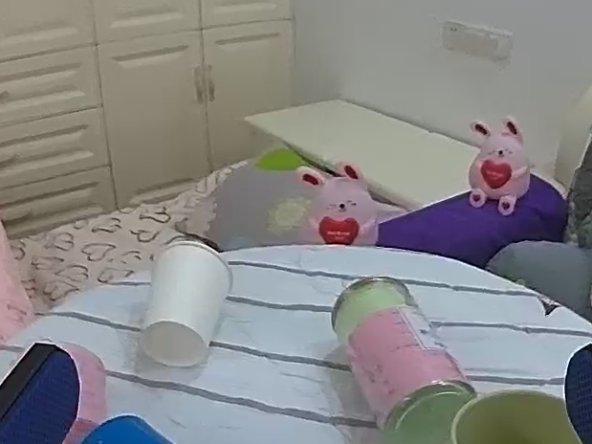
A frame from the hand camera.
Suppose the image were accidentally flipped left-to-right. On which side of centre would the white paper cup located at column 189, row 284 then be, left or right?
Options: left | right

right

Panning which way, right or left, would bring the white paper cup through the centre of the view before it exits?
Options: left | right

left

